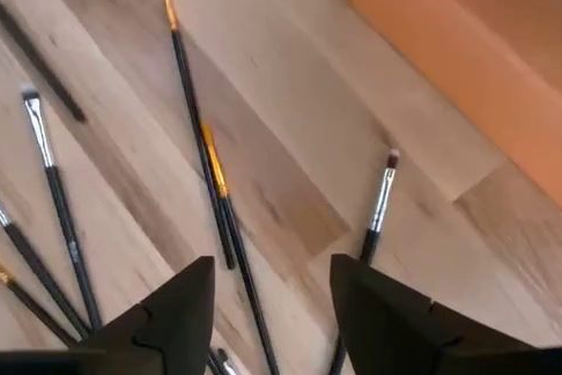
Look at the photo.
(1) Test item: indicate whether the thin dark-handled brush at column 383, row 197 is located left or right of the gripper.
Solution: right
(2) Is the thin dark-handled brush at column 383, row 197 beyond where the jaws end up after a 10cm advance along their pointing direction? (yes/no)
Solution: no
